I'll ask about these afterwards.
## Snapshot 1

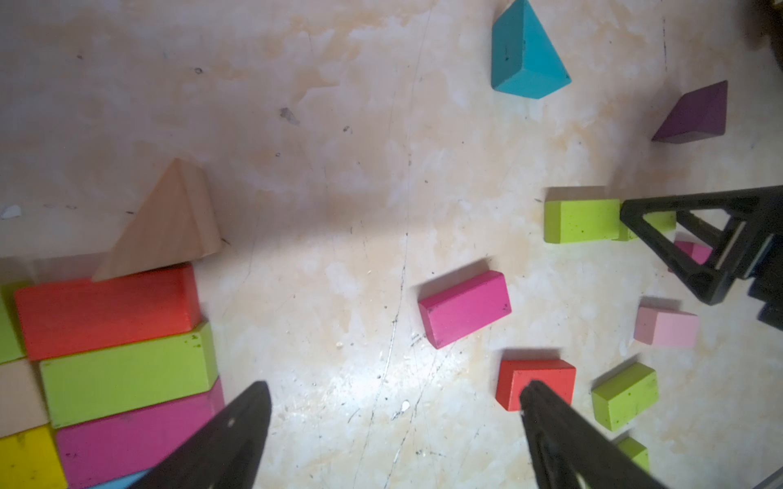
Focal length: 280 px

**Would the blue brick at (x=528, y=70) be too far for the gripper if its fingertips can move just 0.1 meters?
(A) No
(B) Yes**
B

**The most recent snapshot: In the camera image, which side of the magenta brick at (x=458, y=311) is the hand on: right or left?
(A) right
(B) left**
B

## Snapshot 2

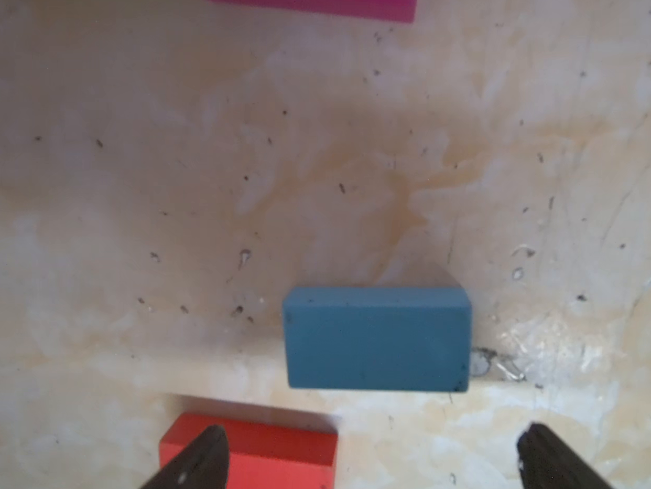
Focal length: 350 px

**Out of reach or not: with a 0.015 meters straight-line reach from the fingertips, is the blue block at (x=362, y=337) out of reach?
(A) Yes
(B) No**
A

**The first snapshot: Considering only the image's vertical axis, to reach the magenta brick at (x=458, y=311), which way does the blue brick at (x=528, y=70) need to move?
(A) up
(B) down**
B

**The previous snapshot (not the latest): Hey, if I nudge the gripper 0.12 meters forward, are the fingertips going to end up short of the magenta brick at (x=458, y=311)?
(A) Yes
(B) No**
B

